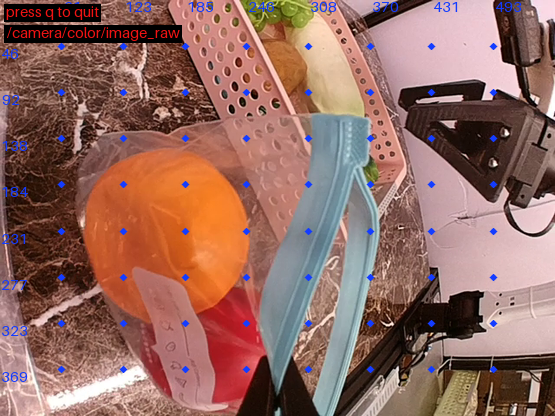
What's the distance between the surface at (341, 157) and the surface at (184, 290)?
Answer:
77 millimetres.
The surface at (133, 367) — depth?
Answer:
172 millimetres.
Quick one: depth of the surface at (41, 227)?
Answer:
148 millimetres.
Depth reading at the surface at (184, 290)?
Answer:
110 millimetres.
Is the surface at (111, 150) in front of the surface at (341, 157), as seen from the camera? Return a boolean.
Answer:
False
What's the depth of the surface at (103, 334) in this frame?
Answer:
164 millimetres.
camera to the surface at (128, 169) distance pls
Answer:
113 millimetres.
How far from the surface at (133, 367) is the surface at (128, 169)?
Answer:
145 millimetres.
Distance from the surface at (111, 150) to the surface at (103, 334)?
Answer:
127 millimetres.
